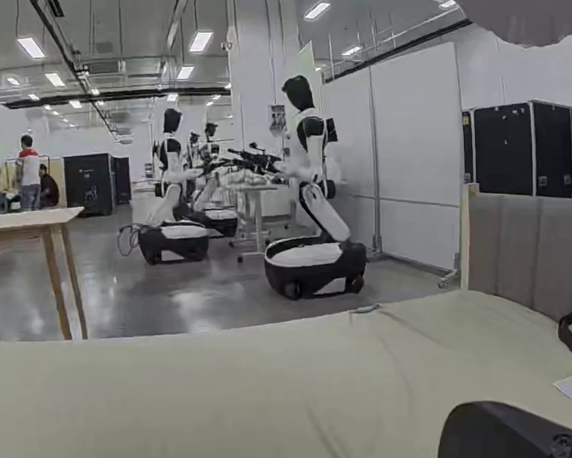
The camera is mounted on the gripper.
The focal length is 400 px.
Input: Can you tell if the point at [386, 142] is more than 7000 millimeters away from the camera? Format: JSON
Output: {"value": false}
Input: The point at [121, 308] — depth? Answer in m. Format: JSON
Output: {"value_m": 2.573}
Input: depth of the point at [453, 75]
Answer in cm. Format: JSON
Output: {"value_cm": 264.9}
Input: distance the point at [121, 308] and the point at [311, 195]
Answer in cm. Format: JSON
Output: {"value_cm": 155.6}
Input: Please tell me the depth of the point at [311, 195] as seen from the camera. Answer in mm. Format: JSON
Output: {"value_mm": 2759}
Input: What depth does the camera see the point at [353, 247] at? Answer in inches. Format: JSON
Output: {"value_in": 108.6}
